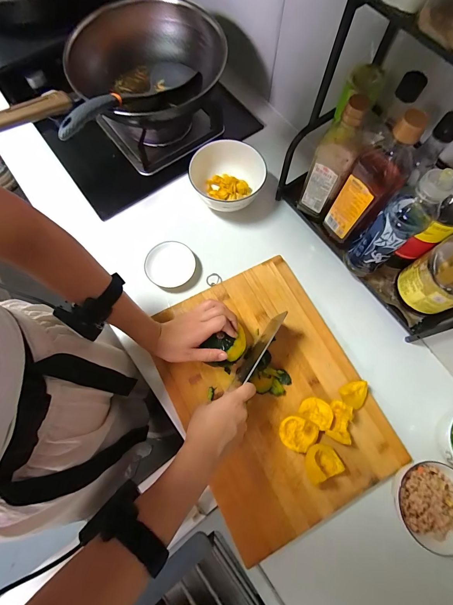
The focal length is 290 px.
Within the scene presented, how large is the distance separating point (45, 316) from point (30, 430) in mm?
157

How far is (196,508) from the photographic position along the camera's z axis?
1.484 ft

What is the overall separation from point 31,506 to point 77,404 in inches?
4.61

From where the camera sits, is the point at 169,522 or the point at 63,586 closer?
the point at 63,586

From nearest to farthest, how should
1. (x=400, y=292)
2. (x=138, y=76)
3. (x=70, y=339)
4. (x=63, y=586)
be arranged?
(x=63, y=586) < (x=70, y=339) < (x=400, y=292) < (x=138, y=76)

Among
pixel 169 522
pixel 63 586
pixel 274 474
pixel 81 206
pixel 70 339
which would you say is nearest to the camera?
pixel 63 586

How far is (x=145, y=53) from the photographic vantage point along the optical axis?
64.5 cm

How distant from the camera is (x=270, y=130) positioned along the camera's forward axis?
70.5 cm

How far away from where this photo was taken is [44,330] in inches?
15.07

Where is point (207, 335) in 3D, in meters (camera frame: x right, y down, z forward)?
(-0.029, 0.050, 0.449)

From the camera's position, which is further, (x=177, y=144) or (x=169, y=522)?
(x=177, y=144)

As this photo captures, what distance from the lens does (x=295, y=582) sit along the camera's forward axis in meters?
0.450

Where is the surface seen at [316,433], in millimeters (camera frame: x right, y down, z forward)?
(143, 208, 464)

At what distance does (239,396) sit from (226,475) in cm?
15.8

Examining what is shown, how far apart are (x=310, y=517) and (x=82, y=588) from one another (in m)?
0.330

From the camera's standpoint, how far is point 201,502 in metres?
0.467

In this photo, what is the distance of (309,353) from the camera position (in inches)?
20.66

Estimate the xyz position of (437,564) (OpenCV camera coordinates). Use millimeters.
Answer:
(332, 412, 460)

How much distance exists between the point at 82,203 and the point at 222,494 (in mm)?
739

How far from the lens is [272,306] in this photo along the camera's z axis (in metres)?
0.551

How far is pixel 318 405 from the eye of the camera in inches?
18.88

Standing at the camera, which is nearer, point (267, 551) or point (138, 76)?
point (267, 551)

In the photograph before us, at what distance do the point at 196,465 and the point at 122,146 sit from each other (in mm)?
667
